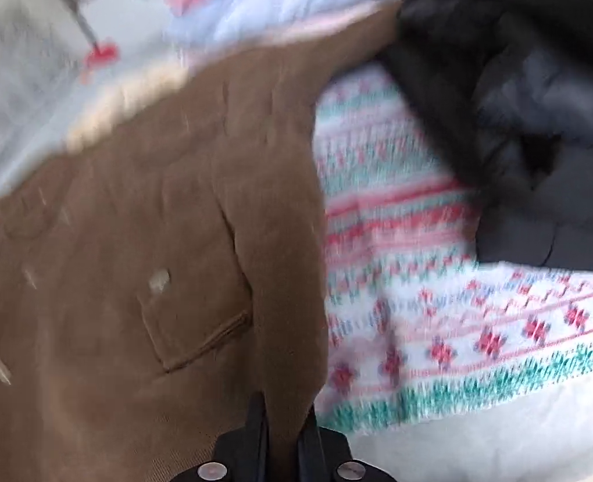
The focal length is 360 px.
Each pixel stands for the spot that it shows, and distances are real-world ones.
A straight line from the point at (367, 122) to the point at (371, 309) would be 23 cm long.
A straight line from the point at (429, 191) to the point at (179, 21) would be 59 cm long.
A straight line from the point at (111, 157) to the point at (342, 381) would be 45 cm long.
